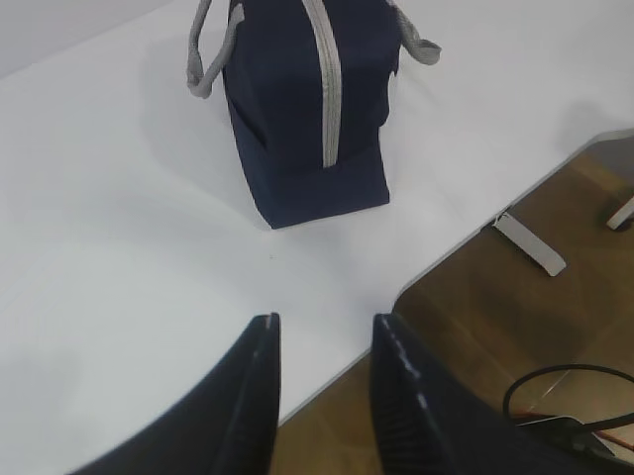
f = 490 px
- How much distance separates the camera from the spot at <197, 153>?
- About 59.3 centimeters from the camera.
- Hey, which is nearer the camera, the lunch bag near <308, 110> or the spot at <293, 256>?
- It's the lunch bag near <308, 110>.
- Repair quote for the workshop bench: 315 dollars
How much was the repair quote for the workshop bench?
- The repair quote was 315 dollars.
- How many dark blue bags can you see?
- There is one dark blue bag.
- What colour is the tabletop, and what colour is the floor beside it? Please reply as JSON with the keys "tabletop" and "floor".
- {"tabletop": "white", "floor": "brown"}
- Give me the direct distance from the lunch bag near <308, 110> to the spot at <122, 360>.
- I'd say 28.7 centimeters.
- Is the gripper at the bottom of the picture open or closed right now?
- The gripper is open, with a gap between its two fingers.
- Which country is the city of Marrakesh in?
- Morocco
